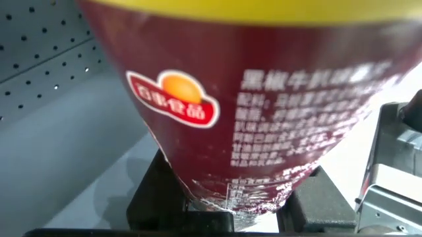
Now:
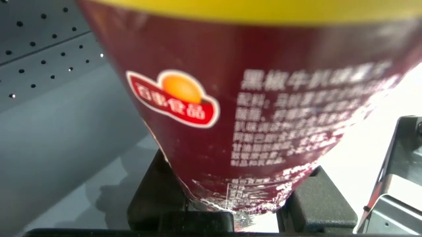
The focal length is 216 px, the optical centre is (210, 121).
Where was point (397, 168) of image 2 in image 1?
[383, 157]
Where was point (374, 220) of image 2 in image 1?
[366, 212]
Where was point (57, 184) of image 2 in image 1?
[30, 220]
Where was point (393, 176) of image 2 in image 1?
[379, 165]
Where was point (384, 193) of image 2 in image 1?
[373, 184]
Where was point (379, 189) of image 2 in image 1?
[368, 180]
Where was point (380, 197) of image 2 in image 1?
[369, 188]
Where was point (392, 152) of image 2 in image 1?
[377, 141]
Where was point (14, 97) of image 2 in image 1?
out of view
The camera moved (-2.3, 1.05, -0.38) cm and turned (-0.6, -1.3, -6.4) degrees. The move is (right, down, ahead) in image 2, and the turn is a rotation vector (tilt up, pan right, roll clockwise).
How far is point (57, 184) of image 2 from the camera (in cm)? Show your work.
Match in image 1: (30, 220)
Lens distortion: small
Without the rotation = (30, 220) rotated by (0.6, 1.3, 6.4) degrees = (29, 196)
Disparity in x = 29 - 57 = -28 px
Pixels from centre = 29 - 210 = -181 px
Depth = (focal length × move right - pixels from centre × move ahead) / disparity = (216 × (-2.3) - (-181) × (-0.38)) / (-28) = (-496.8 - 68.78) / (-28) = -565.58 / (-28) = 20.2 cm
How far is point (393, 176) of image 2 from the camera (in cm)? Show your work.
Match in image 1: (379, 165)
Lens distortion: small
Without the rotation = (379, 165) rotated by (0.6, 1.3, 6.4) degrees = (381, 183)
Disparity in x = 381 - 393 = -12 px
Pixels from centre = 381 - 210 = 171 px
Depth = (focal length × move right - pixels from centre × move ahead) / disparity = (216 × (-2.3) - 171 × (-0.38)) / (-12) = (-496.8 - (-64.98)) / (-12) = -431.82 / (-12) = 36.0 cm
